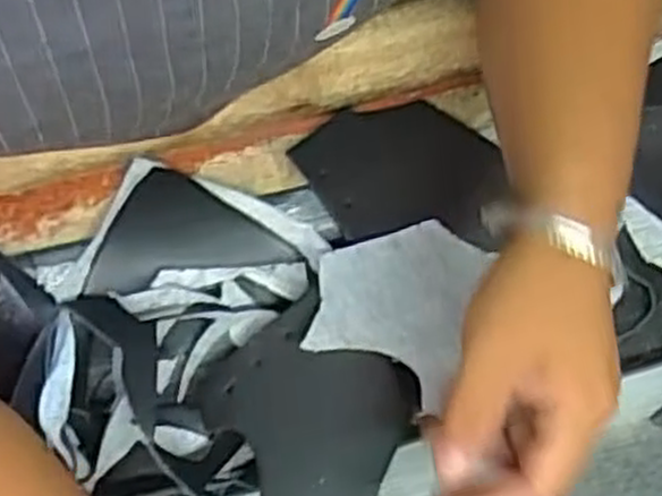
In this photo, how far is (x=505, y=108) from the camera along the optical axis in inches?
15.74

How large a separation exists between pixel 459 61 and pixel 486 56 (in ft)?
0.22

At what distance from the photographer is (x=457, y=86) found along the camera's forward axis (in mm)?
500

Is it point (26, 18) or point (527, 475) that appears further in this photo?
point (527, 475)

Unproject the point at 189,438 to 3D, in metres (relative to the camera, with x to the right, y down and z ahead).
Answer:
(-0.072, 0.098, 0.462)

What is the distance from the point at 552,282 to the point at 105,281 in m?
0.23

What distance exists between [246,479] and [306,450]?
0.120 feet

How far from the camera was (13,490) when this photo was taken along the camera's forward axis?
0.32 meters

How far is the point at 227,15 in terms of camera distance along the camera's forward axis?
0.922 feet

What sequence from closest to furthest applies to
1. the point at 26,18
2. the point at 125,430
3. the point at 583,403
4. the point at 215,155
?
1. the point at 26,18
2. the point at 583,403
3. the point at 125,430
4. the point at 215,155

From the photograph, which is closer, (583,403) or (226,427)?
(583,403)

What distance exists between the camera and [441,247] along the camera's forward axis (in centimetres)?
47.6

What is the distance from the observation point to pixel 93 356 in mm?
464

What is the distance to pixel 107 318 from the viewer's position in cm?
44.1

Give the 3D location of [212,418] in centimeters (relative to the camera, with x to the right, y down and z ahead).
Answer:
(-6.0, 8.6, 45.4)

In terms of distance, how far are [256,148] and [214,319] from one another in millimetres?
96

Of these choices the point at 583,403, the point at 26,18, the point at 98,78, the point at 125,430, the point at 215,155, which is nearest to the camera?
the point at 26,18

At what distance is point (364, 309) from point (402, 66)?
132 mm

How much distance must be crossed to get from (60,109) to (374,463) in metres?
0.24

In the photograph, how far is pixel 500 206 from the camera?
1.260ft

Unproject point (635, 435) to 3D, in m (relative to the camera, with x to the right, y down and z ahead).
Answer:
(0.162, 0.100, 0.465)

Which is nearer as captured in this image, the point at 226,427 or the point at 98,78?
the point at 98,78

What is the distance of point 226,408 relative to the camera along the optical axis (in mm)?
451
